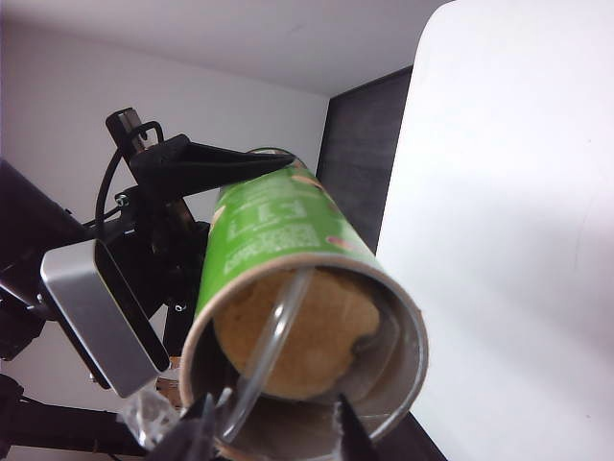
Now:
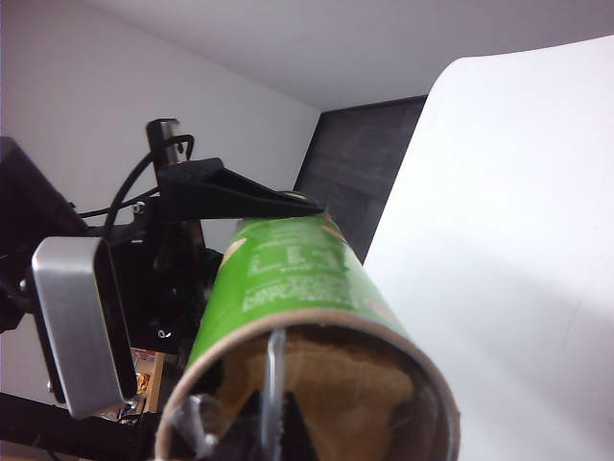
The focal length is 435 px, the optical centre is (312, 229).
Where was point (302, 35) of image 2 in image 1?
[294, 22]
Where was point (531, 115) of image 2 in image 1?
[516, 44]
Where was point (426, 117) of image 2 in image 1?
[417, 72]
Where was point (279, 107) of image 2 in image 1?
[287, 100]
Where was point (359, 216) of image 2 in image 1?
[382, 194]
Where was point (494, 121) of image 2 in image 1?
[482, 59]
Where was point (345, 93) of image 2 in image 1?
[349, 73]
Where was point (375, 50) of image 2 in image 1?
[369, 22]
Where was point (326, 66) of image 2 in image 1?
[324, 50]
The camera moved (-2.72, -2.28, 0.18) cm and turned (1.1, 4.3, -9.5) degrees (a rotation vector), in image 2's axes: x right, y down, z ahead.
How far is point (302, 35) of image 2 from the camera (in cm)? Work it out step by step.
In image 1: (294, 22)
Lens distortion: small
With the camera's turn undone = (294, 22) rotated by (-1.1, -4.3, 9.5) degrees = (295, 29)
Parallax in x = 295 - 302 = -7 px, too small to triangulate
Estimated depth ≈ 161.2 cm
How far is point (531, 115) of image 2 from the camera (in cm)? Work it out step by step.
In image 1: (516, 44)
Lens distortion: small
With the camera's turn undone = (516, 44) rotated by (-1.1, -4.3, 9.5) degrees = (502, 92)
Parallax in x = 502 - 531 = -29 px
Pixels from centre = 502 - 312 = 190 px
Depth = (focal length · move right - pixels from centre · move ahead) / parallax = (435 · (-2.72) - 190 · 0.18) / (-29) = (-1183.2 - 34.2) / (-29) = -1217.4 / (-29) = 42.0 cm
